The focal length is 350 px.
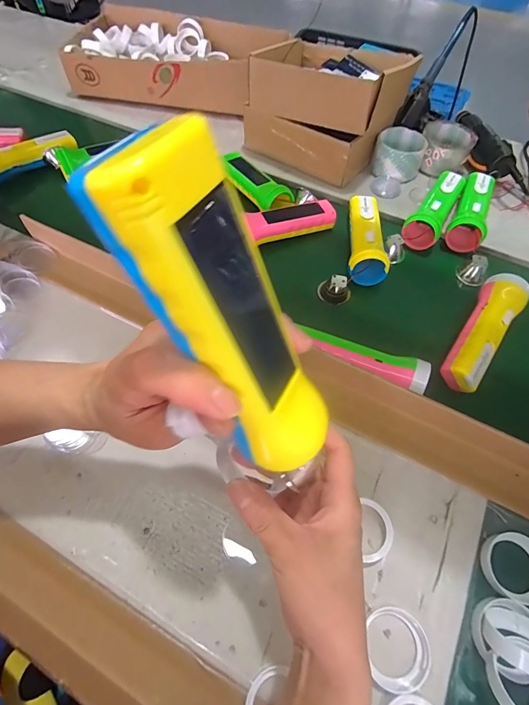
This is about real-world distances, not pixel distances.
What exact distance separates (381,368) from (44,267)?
0.453 meters

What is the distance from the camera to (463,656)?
0.291 metres

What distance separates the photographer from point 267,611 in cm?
30.4

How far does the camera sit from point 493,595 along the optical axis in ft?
1.005

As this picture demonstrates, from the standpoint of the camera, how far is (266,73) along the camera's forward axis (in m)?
0.517

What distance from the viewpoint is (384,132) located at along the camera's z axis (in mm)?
591

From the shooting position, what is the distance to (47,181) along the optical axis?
0.612m

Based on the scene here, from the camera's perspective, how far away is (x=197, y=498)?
347 millimetres

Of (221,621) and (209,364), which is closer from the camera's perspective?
(209,364)

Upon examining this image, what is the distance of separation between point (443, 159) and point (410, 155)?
6.1 cm

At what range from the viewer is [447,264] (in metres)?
0.521

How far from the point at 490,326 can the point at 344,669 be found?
1.202 ft

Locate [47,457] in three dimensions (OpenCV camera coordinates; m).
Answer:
(-0.224, 0.108, 0.365)

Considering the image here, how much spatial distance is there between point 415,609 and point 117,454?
1.026 feet

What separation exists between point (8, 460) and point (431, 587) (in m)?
0.425

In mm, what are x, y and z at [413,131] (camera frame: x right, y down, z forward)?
(254, -375, 599)

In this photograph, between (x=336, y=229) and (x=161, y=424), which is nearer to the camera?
(x=161, y=424)

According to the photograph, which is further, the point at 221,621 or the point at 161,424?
the point at 221,621

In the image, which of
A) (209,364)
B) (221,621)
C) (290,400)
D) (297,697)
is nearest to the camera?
(209,364)

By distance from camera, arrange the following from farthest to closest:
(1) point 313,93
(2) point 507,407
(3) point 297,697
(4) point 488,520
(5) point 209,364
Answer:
(1) point 313,93 > (2) point 507,407 > (4) point 488,520 > (3) point 297,697 > (5) point 209,364

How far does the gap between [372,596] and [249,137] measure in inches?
27.26

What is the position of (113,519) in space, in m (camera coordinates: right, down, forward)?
(-0.144, 0.159, 0.336)

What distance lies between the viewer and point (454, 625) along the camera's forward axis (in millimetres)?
299
